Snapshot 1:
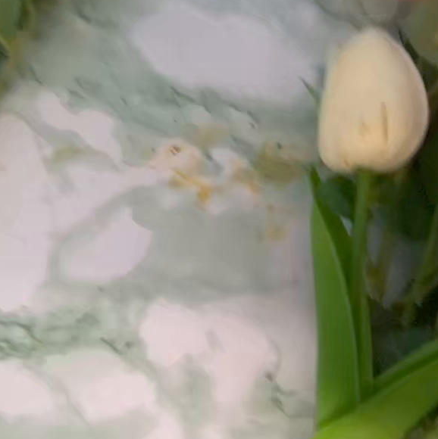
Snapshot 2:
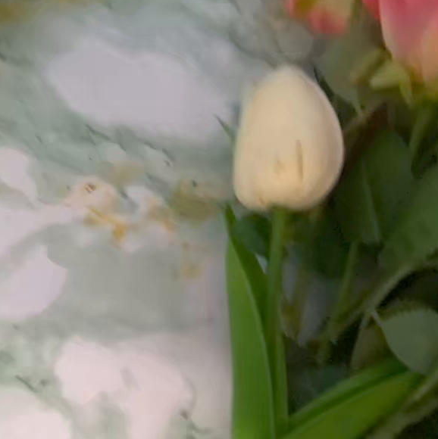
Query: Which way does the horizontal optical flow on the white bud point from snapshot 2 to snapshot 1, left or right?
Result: right
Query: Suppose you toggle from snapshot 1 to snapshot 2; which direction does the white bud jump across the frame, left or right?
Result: left
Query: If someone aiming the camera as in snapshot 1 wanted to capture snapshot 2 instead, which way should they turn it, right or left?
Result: right
